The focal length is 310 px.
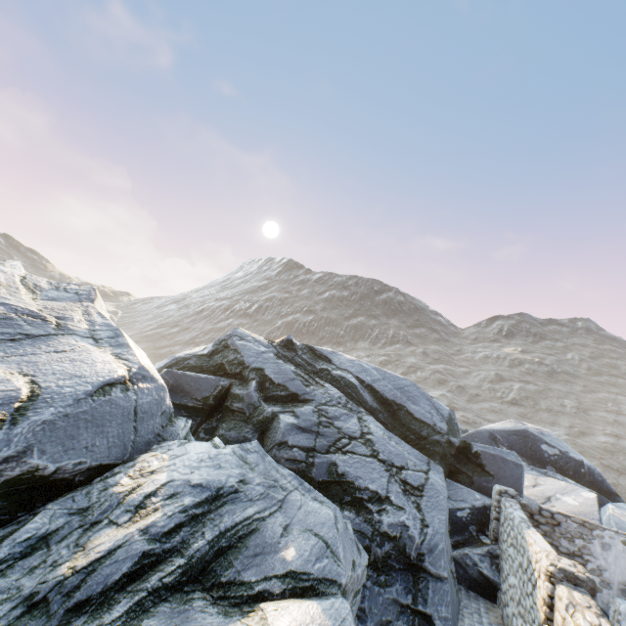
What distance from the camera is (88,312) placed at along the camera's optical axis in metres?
10.7

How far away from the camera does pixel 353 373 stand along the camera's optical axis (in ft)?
50.4

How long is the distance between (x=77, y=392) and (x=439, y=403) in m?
15.3

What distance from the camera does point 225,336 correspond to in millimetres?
15320

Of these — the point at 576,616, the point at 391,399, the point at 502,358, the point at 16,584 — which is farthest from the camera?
the point at 502,358

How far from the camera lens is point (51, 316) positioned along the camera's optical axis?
366 inches

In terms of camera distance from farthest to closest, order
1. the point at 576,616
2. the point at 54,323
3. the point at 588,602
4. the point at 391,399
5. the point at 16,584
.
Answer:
the point at 391,399 → the point at 54,323 → the point at 588,602 → the point at 576,616 → the point at 16,584

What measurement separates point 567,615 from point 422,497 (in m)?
4.80

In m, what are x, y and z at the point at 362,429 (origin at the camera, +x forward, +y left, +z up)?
(11.72, -1.85, -4.38)

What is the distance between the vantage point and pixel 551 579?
564 cm

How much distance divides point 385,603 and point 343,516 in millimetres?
2014

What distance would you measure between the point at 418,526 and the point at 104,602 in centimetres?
742

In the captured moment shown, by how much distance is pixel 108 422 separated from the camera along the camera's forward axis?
6836mm

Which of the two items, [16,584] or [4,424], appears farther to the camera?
[4,424]

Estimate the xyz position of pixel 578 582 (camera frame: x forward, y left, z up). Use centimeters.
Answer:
(548, -465, -472)

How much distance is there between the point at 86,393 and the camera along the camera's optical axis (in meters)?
6.59

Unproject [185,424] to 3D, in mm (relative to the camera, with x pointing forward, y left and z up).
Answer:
(9375, 3823, -3354)

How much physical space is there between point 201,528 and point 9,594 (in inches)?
99.6

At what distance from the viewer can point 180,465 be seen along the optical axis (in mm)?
6949

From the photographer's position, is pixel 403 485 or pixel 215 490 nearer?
pixel 215 490

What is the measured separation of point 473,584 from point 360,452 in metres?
5.63

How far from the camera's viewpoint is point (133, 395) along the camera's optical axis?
779 cm

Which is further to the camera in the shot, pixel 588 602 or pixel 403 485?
pixel 403 485
